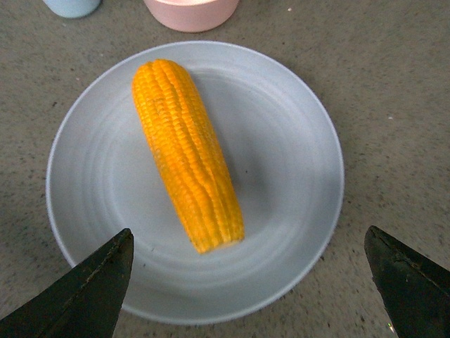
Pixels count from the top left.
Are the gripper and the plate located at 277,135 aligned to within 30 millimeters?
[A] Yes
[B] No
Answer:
[B] No
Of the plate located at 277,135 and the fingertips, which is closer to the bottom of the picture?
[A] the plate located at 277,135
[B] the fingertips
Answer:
[B] the fingertips
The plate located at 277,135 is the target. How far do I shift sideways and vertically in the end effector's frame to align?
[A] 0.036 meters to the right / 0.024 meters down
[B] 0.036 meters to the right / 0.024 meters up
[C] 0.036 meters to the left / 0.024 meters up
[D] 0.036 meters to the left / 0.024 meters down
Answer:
[A] 0.036 meters to the right / 0.024 meters down
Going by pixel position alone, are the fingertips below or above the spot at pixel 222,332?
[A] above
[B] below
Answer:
[A] above
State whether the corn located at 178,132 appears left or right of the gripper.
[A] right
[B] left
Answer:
[B] left
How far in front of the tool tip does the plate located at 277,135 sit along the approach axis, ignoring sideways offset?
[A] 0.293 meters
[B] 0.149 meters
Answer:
[B] 0.149 meters
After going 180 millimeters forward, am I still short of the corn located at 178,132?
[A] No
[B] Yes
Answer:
[A] No
